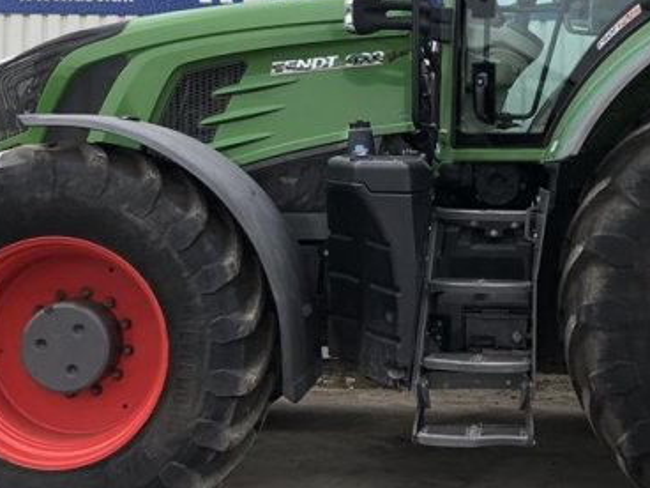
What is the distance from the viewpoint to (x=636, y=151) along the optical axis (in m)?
3.33

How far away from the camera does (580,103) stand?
366 cm

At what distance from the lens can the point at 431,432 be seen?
3573mm

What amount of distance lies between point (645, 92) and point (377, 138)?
103 cm

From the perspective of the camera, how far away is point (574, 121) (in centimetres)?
353

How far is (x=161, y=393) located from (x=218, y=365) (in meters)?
0.21

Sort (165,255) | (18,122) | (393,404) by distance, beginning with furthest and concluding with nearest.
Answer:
(393,404) > (18,122) > (165,255)

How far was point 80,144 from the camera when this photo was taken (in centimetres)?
373

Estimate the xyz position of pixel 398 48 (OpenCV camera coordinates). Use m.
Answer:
(0.28, -0.75, 4.07)

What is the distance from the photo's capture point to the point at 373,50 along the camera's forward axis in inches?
161

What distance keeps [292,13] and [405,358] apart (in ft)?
4.68

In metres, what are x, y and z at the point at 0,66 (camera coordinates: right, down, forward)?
(-1.33, -0.74, 4.57)

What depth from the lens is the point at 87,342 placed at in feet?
12.1

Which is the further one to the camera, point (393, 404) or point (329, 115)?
point (393, 404)

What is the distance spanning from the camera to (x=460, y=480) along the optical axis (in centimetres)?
441

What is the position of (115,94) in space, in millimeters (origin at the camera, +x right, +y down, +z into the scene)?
(-799, -579, 4199)

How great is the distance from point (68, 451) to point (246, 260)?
0.84 meters

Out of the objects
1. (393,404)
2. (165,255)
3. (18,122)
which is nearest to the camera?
(165,255)

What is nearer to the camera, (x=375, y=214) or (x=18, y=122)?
(x=375, y=214)

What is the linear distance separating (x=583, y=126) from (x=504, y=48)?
0.62 meters

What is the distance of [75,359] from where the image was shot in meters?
3.69

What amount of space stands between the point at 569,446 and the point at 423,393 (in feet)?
5.12

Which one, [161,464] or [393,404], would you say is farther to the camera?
[393,404]
